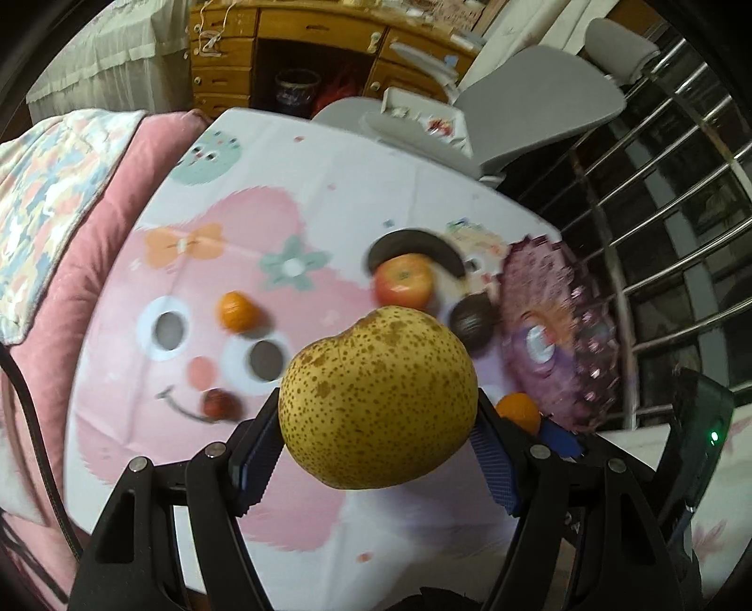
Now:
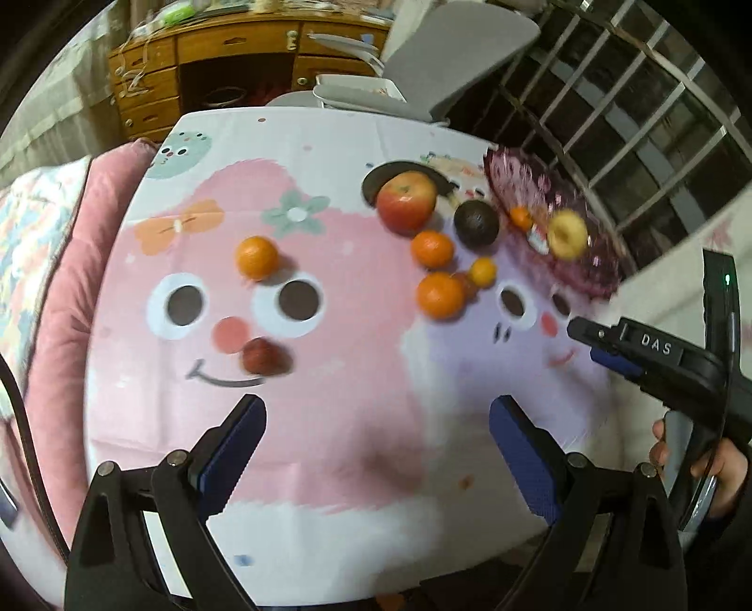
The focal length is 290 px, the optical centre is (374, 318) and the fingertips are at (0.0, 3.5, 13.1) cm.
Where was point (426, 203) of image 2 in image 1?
[421, 297]
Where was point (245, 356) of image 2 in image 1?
[206, 399]
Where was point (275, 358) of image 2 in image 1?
[229, 409]
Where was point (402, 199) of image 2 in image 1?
[395, 288]
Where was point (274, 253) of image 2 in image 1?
[250, 315]
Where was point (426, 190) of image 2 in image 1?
[424, 283]
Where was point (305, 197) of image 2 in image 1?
[308, 248]
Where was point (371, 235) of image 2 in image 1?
[356, 309]
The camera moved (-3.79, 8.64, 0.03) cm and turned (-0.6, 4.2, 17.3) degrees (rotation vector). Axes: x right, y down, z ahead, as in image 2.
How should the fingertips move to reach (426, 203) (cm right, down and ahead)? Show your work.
In image 1: (421, 297)
Lens distortion: too large to triangulate
Depth by eye ≈ 27.7 cm
Right of the camera ≈ 5.4 cm
Down from the camera ≈ -11.8 cm
From the fingertips = (right, down, depth) - fingertips = (5.4, -11.8, 27.7) - (0.0, 3.5, 13.1) = (5.4, -15.3, 14.6) cm
Between the fingers? no
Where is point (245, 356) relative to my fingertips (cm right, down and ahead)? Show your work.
In image 1: (206, 399)
Lens distortion: too large to triangulate
Depth by eye ≈ 20.6 cm
Right of the camera ≈ -9.9 cm
Down from the camera ≈ 2.9 cm
From the fingertips = (right, down, depth) - fingertips = (-9.9, 2.9, 20.6) - (0.0, 3.5, 13.1) = (-9.9, -0.6, 7.5) cm
Between the fingers? no
